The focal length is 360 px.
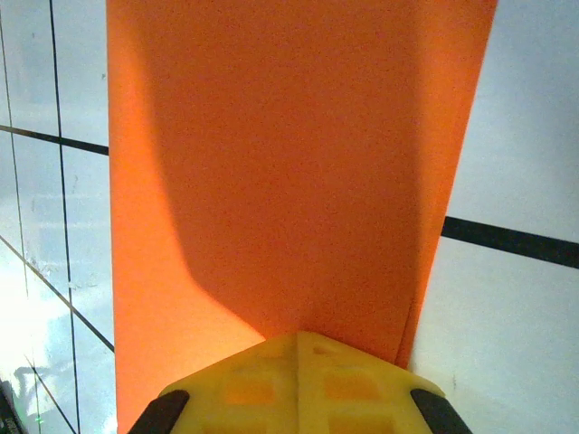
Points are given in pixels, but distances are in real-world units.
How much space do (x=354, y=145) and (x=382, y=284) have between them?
3.1cm

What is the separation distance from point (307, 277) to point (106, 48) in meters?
0.130

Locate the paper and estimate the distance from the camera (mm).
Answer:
(289, 163), 88 mm

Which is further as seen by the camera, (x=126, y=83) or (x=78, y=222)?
(x=78, y=222)

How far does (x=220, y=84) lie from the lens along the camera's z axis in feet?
0.334

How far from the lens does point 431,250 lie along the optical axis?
2.74 inches

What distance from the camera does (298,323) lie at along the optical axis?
3.70 inches

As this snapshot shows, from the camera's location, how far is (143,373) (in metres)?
0.160

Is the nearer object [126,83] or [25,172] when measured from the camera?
[126,83]

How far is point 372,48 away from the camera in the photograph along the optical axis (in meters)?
0.071

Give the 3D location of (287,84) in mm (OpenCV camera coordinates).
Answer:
(0, -33, 86)

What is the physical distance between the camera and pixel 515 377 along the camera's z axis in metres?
0.063

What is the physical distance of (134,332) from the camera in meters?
0.160

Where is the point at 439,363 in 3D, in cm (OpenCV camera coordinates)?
(3.0, 2.9, 7.2)

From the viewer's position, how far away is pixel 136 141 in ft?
0.458

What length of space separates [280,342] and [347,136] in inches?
1.94

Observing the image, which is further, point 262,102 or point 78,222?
point 78,222

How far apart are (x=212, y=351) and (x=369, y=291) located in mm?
66
